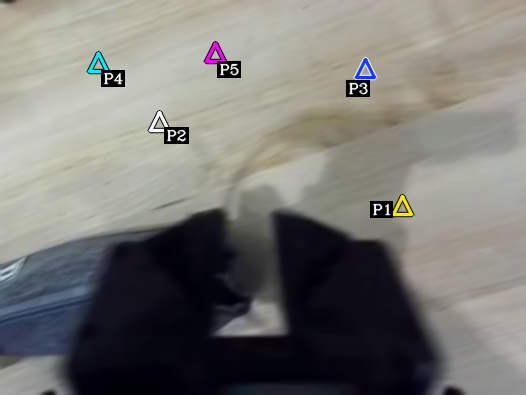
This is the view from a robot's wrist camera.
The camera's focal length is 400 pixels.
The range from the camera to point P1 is 12.0 inches.
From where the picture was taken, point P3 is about 12.1 inches away.
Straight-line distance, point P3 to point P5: 4.7 inches.
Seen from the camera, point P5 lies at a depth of 12.7 inches.
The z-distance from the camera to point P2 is 12.9 inches.
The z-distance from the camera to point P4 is 13.2 inches.
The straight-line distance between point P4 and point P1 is 10.8 inches.
